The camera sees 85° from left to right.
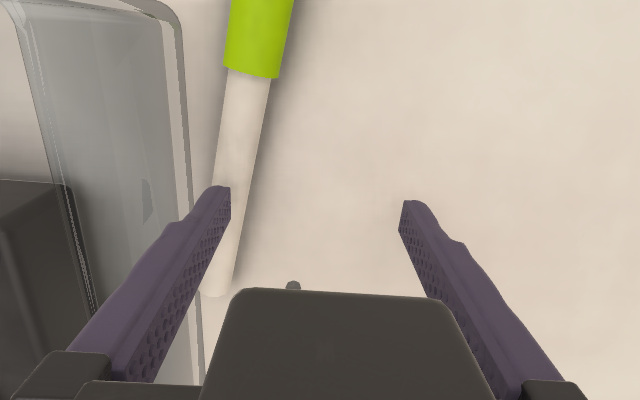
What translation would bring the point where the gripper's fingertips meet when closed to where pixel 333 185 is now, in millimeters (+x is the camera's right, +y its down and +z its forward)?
(9, -13, 34)

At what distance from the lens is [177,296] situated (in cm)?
10.1

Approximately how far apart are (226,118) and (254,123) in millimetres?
13

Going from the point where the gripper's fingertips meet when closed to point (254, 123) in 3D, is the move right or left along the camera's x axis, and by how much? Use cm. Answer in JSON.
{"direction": "left", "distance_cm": 3.0}

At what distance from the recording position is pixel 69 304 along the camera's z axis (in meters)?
0.192

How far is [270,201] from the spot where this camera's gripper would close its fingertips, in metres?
0.046

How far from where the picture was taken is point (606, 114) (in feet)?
0.615

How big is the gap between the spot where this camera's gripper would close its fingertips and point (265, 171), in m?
0.046

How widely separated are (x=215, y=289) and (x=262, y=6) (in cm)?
15.1

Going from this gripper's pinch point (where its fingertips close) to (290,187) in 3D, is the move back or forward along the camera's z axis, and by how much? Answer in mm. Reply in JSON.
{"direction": "forward", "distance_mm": 34}

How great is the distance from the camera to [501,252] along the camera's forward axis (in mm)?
222

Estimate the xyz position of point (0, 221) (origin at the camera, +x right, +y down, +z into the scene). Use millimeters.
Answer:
(-135, 9, 149)

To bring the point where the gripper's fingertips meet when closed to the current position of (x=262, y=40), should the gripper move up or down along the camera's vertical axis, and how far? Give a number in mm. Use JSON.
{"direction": "up", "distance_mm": 71}

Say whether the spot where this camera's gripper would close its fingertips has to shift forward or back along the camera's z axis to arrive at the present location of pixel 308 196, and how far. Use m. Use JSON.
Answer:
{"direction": "forward", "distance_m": 0.036}

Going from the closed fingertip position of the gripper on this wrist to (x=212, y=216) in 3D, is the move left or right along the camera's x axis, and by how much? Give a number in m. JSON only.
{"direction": "left", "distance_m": 0.040}

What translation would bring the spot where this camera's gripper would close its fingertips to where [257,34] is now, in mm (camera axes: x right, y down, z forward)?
(-24, -73, -22)

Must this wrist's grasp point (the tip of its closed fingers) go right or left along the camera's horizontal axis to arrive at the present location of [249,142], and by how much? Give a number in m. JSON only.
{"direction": "left", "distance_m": 0.033}

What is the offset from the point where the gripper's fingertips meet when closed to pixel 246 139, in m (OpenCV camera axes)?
(-0.034, -0.033, 0.001)

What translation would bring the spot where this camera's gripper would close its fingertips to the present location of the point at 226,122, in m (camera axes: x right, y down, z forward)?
(-0.043, -0.041, -0.002)

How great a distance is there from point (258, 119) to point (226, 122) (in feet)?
0.049
